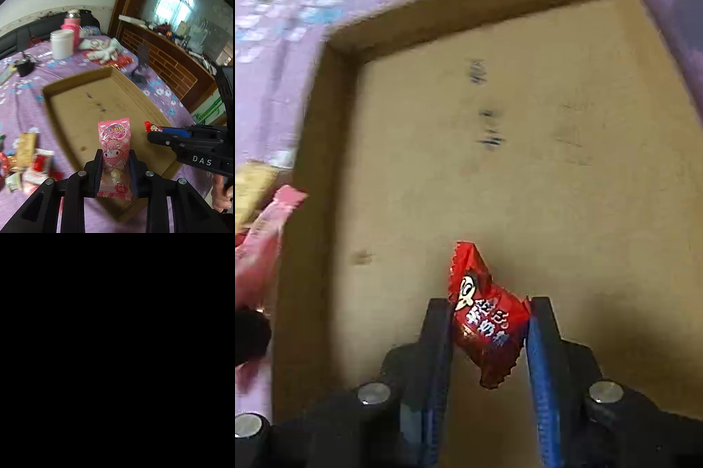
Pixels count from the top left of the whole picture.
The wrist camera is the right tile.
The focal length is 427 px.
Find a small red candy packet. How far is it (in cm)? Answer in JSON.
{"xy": [486, 316], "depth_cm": 11.2}
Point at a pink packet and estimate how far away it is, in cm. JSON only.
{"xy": [250, 253], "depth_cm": 12.1}
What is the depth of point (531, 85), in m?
0.242
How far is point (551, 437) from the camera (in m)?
0.071
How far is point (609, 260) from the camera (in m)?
0.187
